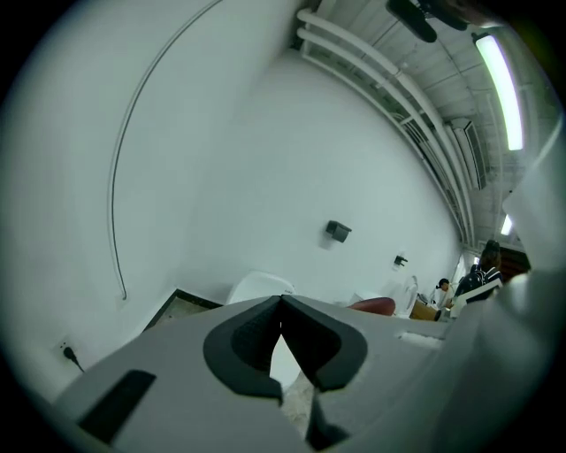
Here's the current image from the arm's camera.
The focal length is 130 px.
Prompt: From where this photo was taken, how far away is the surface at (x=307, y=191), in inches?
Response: Its depth is about 40 inches.

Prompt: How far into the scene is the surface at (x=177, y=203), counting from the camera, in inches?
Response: The depth is 26 inches.

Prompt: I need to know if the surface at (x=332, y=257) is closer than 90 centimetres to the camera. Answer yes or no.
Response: no

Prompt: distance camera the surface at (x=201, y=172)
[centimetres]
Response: Approximately 80 centimetres.

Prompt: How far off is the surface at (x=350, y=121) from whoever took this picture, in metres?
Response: Approximately 0.99 metres.

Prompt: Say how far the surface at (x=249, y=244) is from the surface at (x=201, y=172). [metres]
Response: Roughly 0.62 metres in a straight line.

